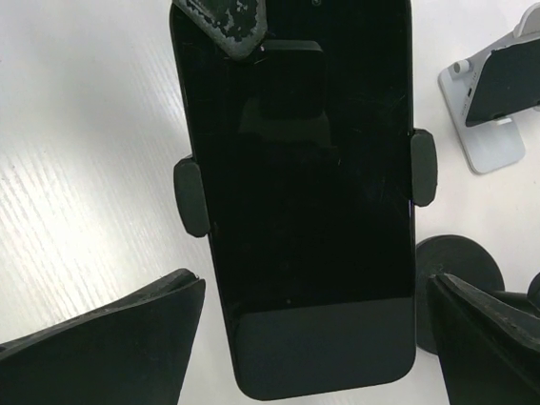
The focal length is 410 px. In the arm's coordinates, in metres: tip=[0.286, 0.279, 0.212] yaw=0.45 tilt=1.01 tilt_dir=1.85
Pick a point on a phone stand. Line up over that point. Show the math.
Phone stand: at (532, 67)
Going straight down, the gripper lands at: (313, 277)
Offset right in the picture ≈ 0.204 m
Offset up in the picture ≈ 0.164 m
Picture right, in the arm's axes = (cos(yaw), sin(yaw)) = (cos(0.45), sin(0.45)) = (0.900, 0.435)
Picture up, in the arm's axes = (-sin(yaw), cos(yaw)) = (-0.435, 0.900)
Move = offset right × picture right + offset up × picture up = 0.204 × (0.900, 0.435) + 0.164 × (-0.435, 0.900) = (0.112, 0.236) m
Goal = tip + move = (0.286, 0.279) + (0.112, 0.236) = (0.398, 0.515) m
Distance to move = √(0.112² + 0.236²) = 0.261 m
Lined up already (within 0.02 m)? 0.261 ≥ 0.02, so no
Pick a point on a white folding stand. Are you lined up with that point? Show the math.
White folding stand: at (493, 145)
Going straight down, the gripper lands at: (313, 277)
Offset right in the picture ≈ 0.233 m
Offset up in the picture ≈ 0.130 m
Picture right, in the arm's axes = (cos(yaw), sin(yaw)) = (cos(0.45), sin(0.45)) = (0.900, 0.435)
Picture up, in the arm's axes = (-sin(yaw), cos(yaw)) = (-0.435, 0.900)
Move = offset right × picture right + offset up × picture up = 0.233 × (0.900, 0.435) + 0.130 × (-0.435, 0.900) = (0.153, 0.218) m
Goal = tip + move = (0.286, 0.279) + (0.153, 0.218) = (0.439, 0.497) m
Distance to move = √(0.153² + 0.218²) = 0.266 m
Lined up (within 0.02 m)? 0.266 ≥ 0.02, so no
